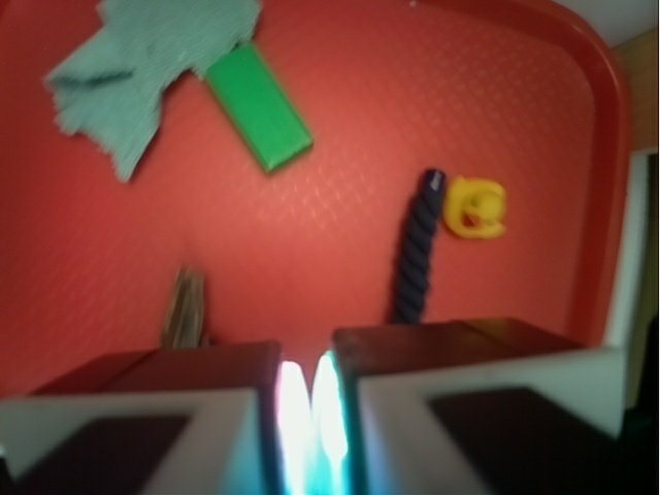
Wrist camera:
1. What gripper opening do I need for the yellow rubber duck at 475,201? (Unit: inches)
~1.2 inches.
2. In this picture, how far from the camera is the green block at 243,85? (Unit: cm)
~17.5 centimeters.
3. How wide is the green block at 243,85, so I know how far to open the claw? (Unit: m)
~0.030 meters.
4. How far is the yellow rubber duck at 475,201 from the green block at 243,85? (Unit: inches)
~5.3 inches.
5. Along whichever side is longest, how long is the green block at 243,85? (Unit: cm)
~6.4 centimeters.
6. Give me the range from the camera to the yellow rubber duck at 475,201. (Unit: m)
~0.176 meters.
